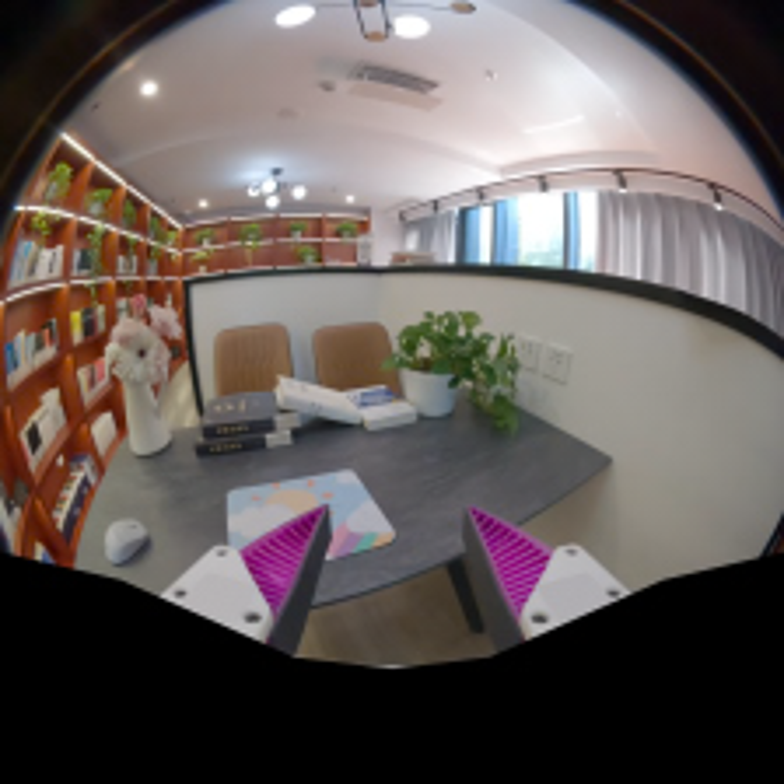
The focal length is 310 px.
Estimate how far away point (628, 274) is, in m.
1.718
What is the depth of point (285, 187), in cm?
255.1
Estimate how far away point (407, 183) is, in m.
3.046
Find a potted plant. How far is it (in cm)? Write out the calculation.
Location: (449, 362)
Endpoints: (392, 353), (516, 376)
Size in the image = √((516 - 392)² + (376 - 353)²) = 126 px
Actual size ≈ 32.2 cm
Distance from the camera = focal length × actual size / size in the image = 310 × 32.2 / 126 = 79.2 cm
